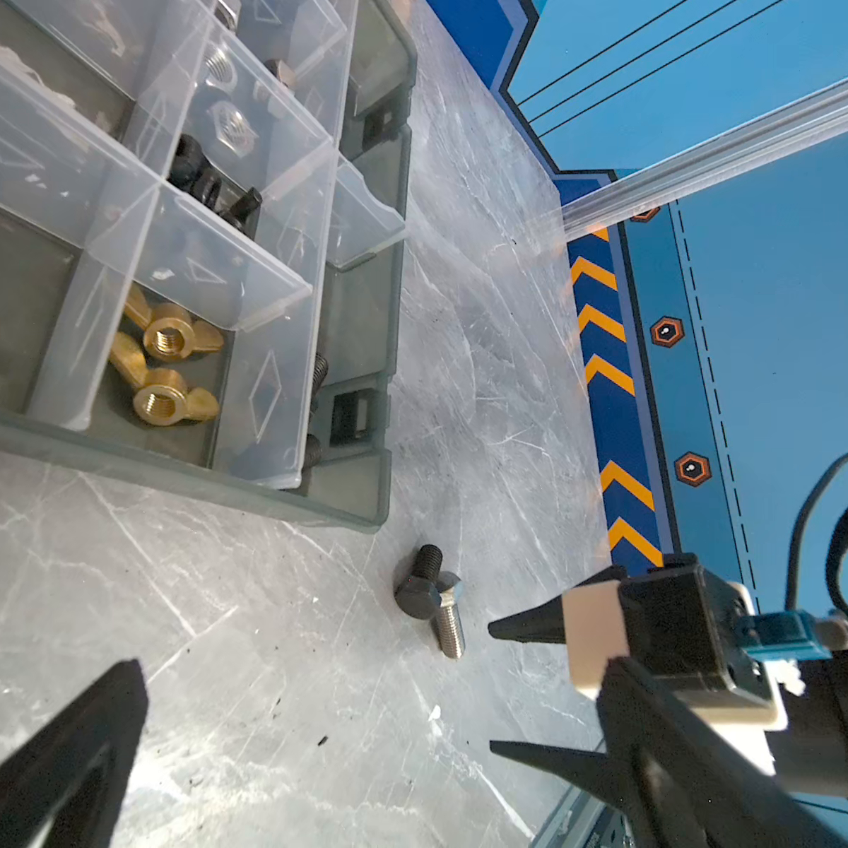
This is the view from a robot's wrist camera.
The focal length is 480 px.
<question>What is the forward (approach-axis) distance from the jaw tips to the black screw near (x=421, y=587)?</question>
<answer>14.4 cm</answer>
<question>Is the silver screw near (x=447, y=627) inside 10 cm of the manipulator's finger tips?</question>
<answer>no</answer>
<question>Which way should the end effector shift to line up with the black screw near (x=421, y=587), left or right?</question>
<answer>right</answer>
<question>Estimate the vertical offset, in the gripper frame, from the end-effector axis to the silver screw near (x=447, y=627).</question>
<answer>down 16.3 cm</answer>
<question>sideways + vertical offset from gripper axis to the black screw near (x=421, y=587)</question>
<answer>right 2.9 cm; down 12.1 cm</answer>
